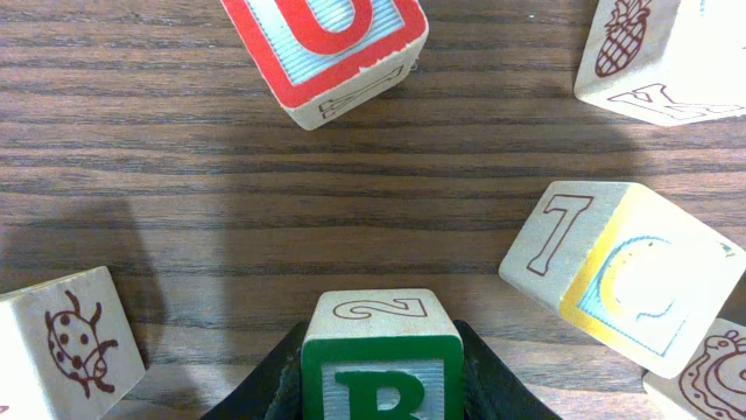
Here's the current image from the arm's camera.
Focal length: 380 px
**From the camera's view, which side of the gripper, left or right, is opposite the side the cow cube at (664, 56) is on?
A. right
B. left**
B. left

**Does the cow cube at (664, 56) come before or after the image centre in a right-to-left scan?
A. before
B. after**
A. before

**Suppose a fan blew on the small wooden letter cube at (71, 362) from the side that faces the centre of the picture. Which way would it get pushed, left or right?
A. right
B. left**
B. left

